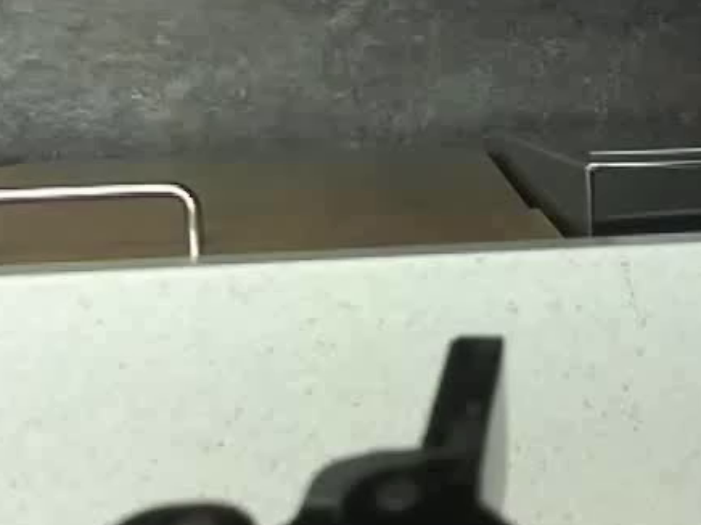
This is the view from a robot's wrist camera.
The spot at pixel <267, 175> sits 104.7cm from the camera.
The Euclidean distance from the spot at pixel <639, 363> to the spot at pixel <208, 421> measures 17.5cm.
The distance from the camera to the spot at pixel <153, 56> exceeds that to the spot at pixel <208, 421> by 86.4cm.
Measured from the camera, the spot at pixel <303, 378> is 48.7cm away.
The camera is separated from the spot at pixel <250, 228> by 65.9cm.
